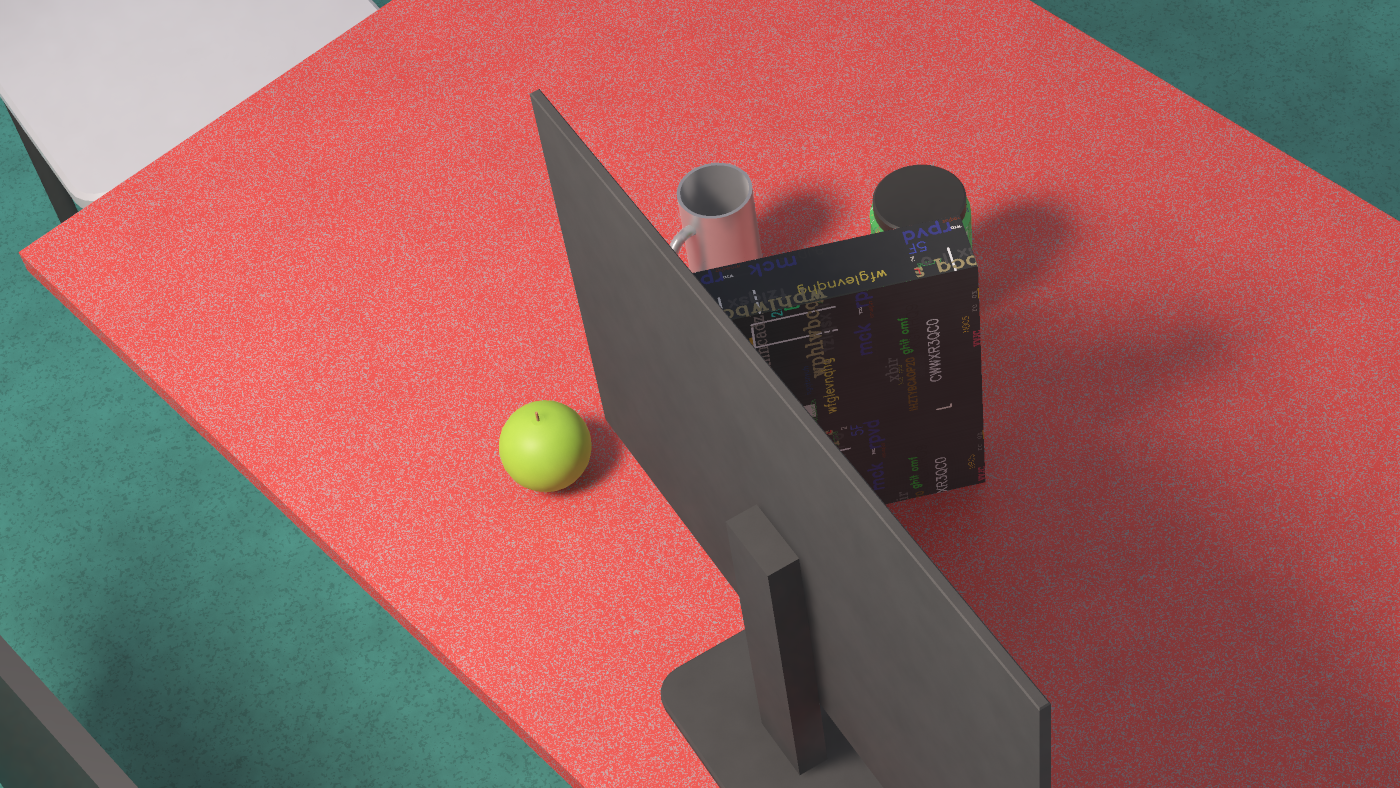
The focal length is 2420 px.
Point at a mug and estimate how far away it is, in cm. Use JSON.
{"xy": [717, 217], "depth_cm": 206.5}
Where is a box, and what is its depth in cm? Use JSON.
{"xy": [875, 348], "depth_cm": 183.6}
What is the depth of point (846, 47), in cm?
233.3
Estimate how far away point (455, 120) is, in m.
2.332
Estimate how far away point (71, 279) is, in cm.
225.7
